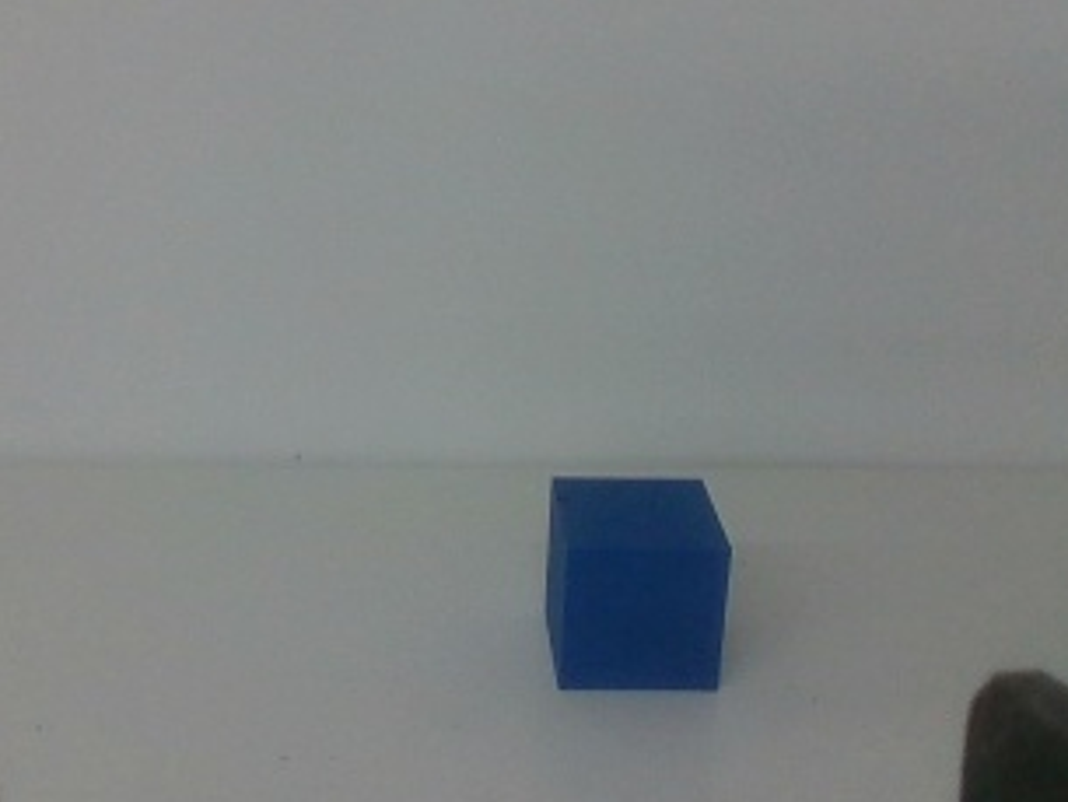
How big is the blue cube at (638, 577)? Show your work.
True size ~ 6.9 cm
Opposite edges: (636, 686), (641, 480)
Apparent size = sqrt((641 - 636)**2 + (686 - 480)**2) = 206 px
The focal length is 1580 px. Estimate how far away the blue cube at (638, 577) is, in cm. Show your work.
Depth = focal length * true size / apparent size = 1580 * 6.9 / 206 = 52.9 cm
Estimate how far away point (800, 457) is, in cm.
66.1
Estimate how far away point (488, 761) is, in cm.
46.9
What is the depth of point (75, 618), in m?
0.548
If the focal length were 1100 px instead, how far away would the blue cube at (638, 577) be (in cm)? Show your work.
Depth = focal length * true size / apparent size = 1100 * 6.9 / 206 = 36.8 cm
